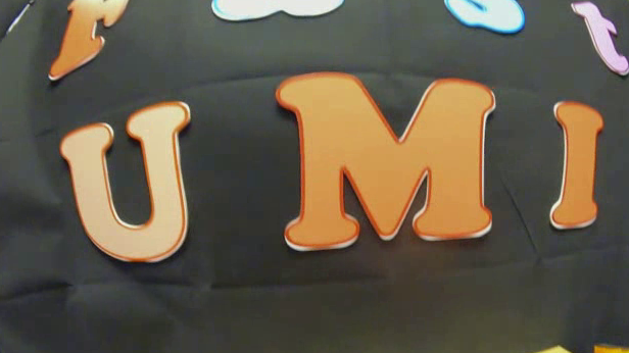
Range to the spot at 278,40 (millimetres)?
519 millimeters

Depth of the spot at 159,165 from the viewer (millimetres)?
523 millimeters

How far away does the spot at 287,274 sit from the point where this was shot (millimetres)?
540 millimeters

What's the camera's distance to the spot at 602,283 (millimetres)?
559 millimeters

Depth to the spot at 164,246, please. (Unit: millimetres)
542 millimeters

